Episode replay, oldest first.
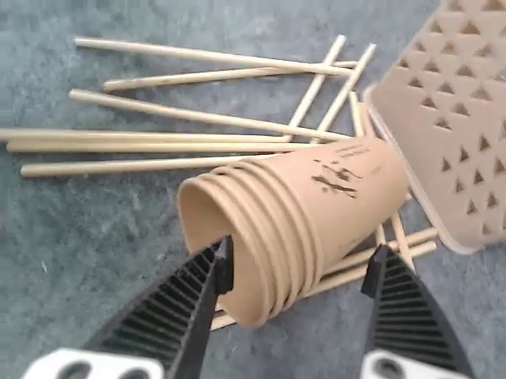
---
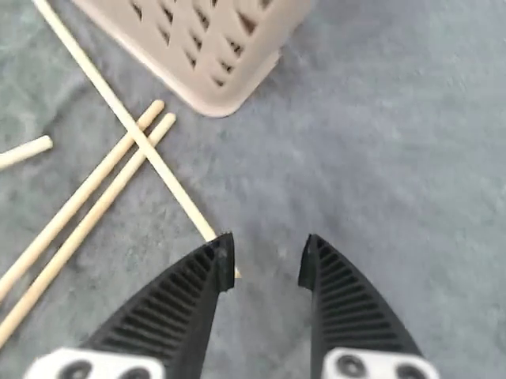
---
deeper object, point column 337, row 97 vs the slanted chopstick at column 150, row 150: Point column 337, row 97
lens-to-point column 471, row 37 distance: 30.4 cm
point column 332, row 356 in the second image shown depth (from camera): 7.6 cm
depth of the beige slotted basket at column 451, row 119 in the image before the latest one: 22.4 cm
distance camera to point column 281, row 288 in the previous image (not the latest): 14.5 cm
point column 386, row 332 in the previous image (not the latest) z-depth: 8.8 cm
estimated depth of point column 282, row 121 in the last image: 21.9 cm
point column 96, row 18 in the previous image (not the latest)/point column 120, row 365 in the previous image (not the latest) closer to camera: Point column 120, row 365 in the previous image (not the latest)
